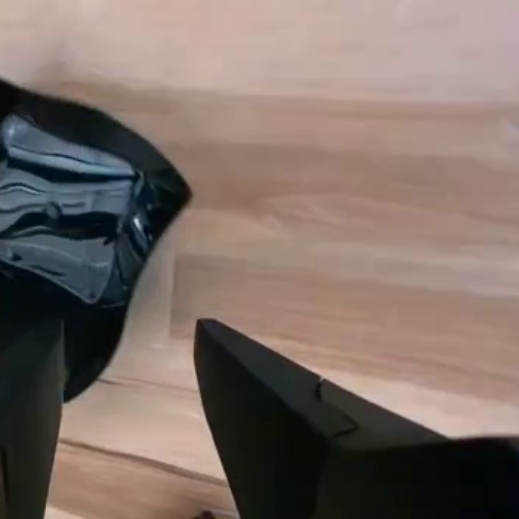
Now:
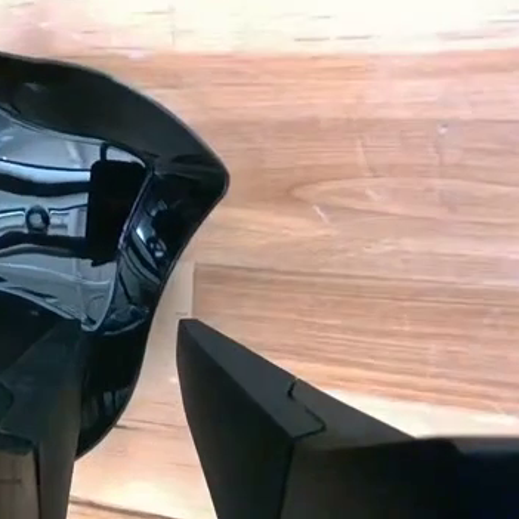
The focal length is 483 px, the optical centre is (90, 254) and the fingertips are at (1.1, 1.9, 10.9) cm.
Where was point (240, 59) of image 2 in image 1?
[215, 95]
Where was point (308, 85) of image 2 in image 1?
[268, 118]
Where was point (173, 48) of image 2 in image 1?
[164, 82]
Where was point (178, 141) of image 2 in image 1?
[156, 161]
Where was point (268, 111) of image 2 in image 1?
[236, 136]
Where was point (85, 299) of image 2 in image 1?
[88, 278]
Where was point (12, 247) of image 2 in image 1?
[29, 229]
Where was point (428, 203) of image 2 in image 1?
[358, 217]
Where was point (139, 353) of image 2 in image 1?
[122, 322]
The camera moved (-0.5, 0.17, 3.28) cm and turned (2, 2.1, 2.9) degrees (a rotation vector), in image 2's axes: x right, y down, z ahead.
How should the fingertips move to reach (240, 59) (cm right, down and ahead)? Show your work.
Match in image 1: (215, 95)
Lens distortion: small
With the camera's turn undone = (215, 95) rotated by (-2, -2.1, -2.9) degrees = (187, 109)
Shift in x = 187 - 240 = -53 px
Pixels from centre = 187 - 90 = 97 px
Depth = (focal length · move right - pixels from centre · move ahead) / shift = (483 · (-0.5) - 97 · 3.28) / (-53) = (-241.5 - 318.16) / (-53) = -559.66 / (-53) = 10.6 cm
Right of the camera = (x - centre x) · depth / focal length = (240 - 90) · 10.6 / 483 = 3.3 cm
Down from the camera = (y - centre y) · depth / focal length = (59 - 254) · 10.6 / 483 = -4.3 cm
Offset = (right, down, depth) - fingertips = (3.3, -4.3, 10.6) - (1.1, 1.9, 10.9) = (2.2, -6.2, -0.3) cm
If I closed now, would that point be between the fingertips? no
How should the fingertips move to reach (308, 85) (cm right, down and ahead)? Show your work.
Match in image 1: (268, 118)
Lens distortion: small
With the camera's turn undone = (268, 118) rotated by (-2, -2.1, -2.9) degrees = (240, 129)
Shift in x = 240 - 308 = -68 px
Pixels from centre = 240 - 90 = 150 px
Depth = (focal length · move right - pixels from centre · move ahead) / shift = (483 · (-0.5) - 150 · 3.28) / (-68) = (-241.5 - 492) / (-68) = -733.5 / (-68) = 10.8 cm
Right of the camera = (x - centre x) · depth / focal length = (308 - 90) · 10.8 / 483 = 4.9 cm
Down from the camera = (y - centre y) · depth / focal length = (85 - 254) · 10.8 / 483 = -3.8 cm
Offset = (right, down, depth) - fingertips = (4.9, -3.8, 10.8) - (1.1, 1.9, 10.9) = (3.8, -5.7, -0.1) cm
If I closed now, would that point be between the fingertips? no
